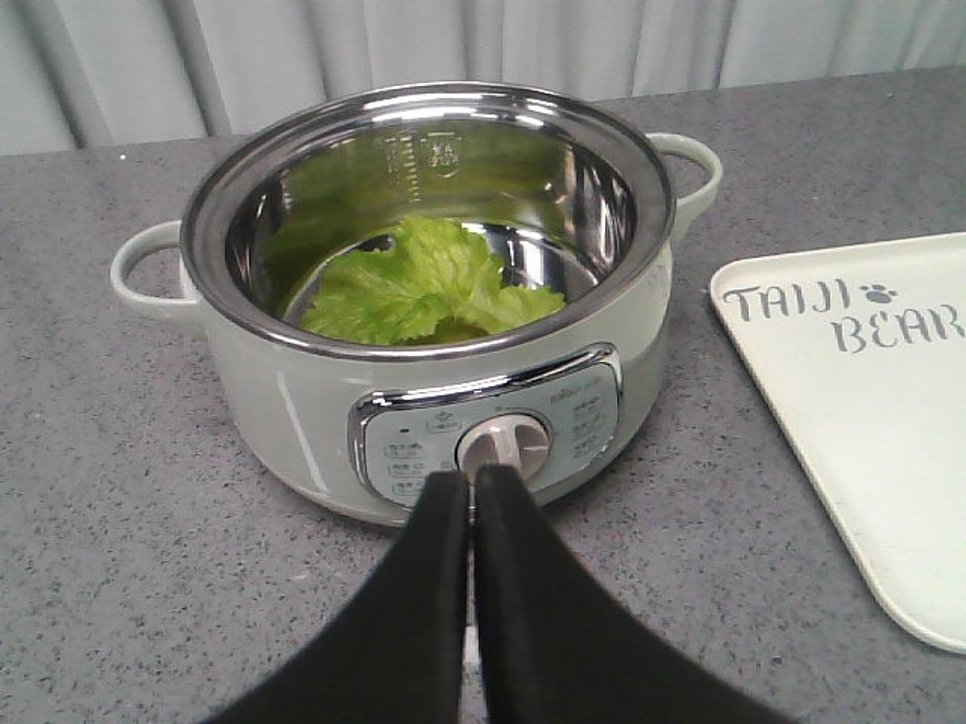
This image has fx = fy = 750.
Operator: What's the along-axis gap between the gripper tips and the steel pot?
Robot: 33.4cm
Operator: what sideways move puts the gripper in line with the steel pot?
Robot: right by 6.4cm
